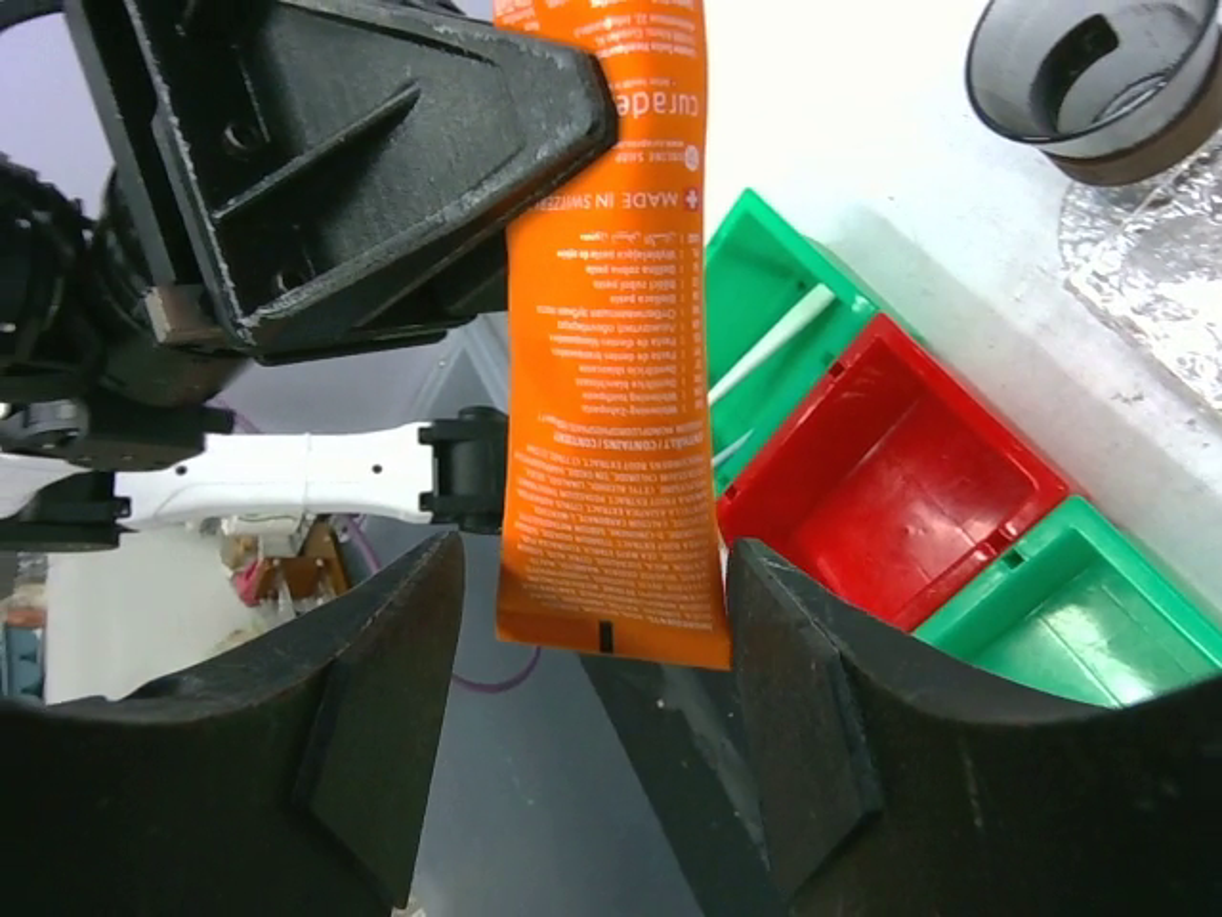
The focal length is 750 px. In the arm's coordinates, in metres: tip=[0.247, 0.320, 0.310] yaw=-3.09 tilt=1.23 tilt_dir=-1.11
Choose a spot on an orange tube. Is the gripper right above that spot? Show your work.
Orange tube: pixel (608, 554)
Spot straight below the gripper: (1035, 571)
Offset right in the image ≈ 0.017 m (measured parallel to the ground, though from here the point appears left of the landing spot)
Offset up in the image ≈ -0.002 m
Image right, in the arm's axes = (cos(yaw), sin(yaw)) = (cos(-3.09), sin(-3.09)) = (-0.999, -0.052)
Image up, in the arm's axes = (-sin(yaw), cos(yaw)) = (0.052, -0.999)
Move = offset right * image right + offset up * image up = 0.017 * (-0.999, -0.052) + (-0.002) * (0.052, -0.999) = (-0.017, 0.001) m
Goal = tip + move = (0.247, 0.320) + (-0.017, 0.001) = (0.230, 0.321) m
Length of the move = sqrt((-0.017)^2 + 0.001^2) = 0.017 m
Lined up (within 0.02 m)? 0.017 < 0.02, so yes
